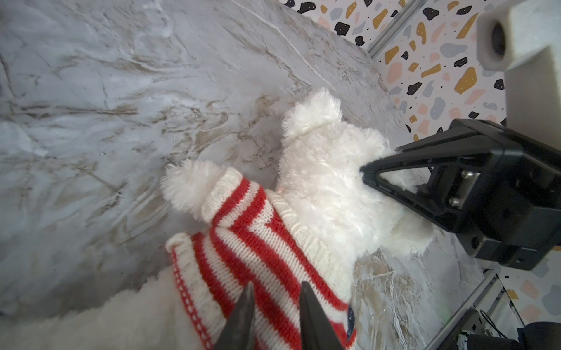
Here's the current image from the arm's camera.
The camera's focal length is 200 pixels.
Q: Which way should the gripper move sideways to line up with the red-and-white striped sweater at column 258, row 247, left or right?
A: Left.
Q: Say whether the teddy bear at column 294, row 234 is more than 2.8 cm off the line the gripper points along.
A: Nope.
